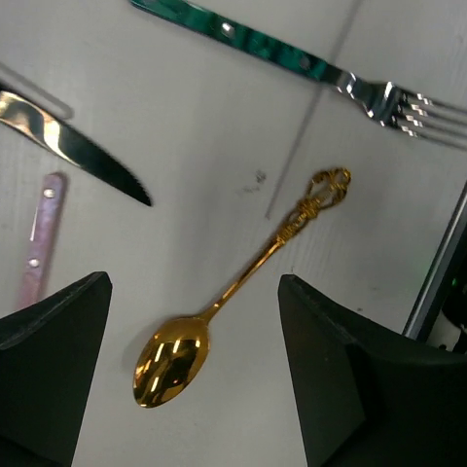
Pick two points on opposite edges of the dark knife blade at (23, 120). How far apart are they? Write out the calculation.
Actual span ~ 1.8 cm
Endpoints: (18, 131), (33, 104)
Apparent span = sqrt((33 - 18)**2 + (131 - 104)**2) = 31 px
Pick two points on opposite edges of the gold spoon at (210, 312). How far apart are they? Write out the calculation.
Actual span ~ 19.7 cm
Endpoints: (136, 401), (329, 170)
Apparent span = sqrt((329 - 136)**2 + (401 - 170)**2) = 301 px
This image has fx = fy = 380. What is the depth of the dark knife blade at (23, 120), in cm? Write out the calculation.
Depth = focal length * actual span / apparent span = 380 * 1.8 / 31 = 22.1 cm
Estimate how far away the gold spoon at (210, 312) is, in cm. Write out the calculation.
Depth = focal length * actual span / apparent span = 380 * 19.7 / 301 = 24.9 cm
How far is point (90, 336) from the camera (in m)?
0.13
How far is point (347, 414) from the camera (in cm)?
7.8
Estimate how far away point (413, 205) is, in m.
0.25
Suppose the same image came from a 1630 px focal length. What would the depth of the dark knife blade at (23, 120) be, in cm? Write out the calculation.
Depth = focal length * actual span / apparent span = 1630 * 1.8 / 31 = 94.6 cm
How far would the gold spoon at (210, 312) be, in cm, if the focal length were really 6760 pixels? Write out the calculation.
Depth = focal length * actual span / apparent span = 6760 * 19.7 / 301 = 442.4 cm
